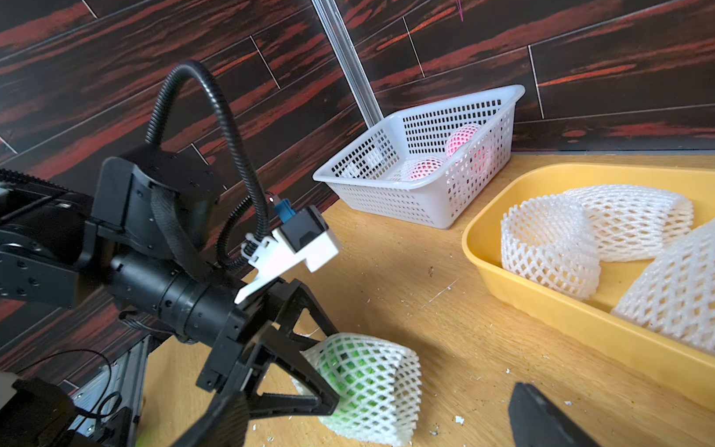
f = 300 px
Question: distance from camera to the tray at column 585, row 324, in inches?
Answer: 8.0 in

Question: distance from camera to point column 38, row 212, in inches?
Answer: 8.5 in

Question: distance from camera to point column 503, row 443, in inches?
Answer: 8.2 in

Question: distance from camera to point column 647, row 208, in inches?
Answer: 8.9 in

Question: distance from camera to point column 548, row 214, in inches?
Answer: 9.3 in

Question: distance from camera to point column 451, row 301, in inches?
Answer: 13.2 in

